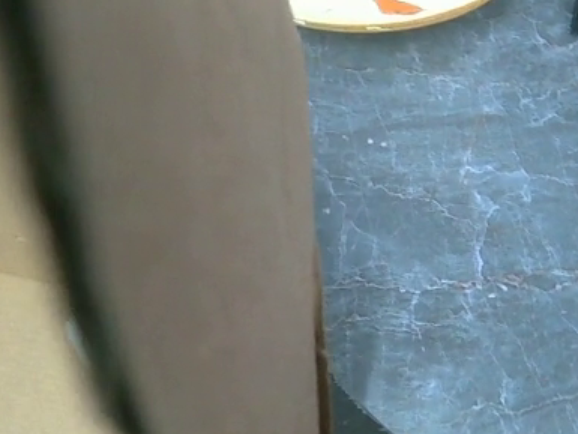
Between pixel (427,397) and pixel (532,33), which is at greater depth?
Pixel (532,33).
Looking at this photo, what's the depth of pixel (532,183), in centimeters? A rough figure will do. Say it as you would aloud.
Thirty centimetres.
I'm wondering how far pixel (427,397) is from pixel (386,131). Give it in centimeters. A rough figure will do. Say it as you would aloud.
Fourteen centimetres.
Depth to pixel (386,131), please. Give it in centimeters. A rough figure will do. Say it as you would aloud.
Thirty-two centimetres.
